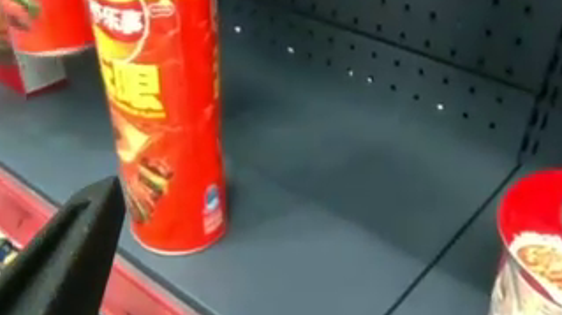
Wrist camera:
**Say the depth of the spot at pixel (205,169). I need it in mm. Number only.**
343

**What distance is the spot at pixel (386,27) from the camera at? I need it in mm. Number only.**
521

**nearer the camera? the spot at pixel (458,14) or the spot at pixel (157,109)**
spot at pixel (157,109)

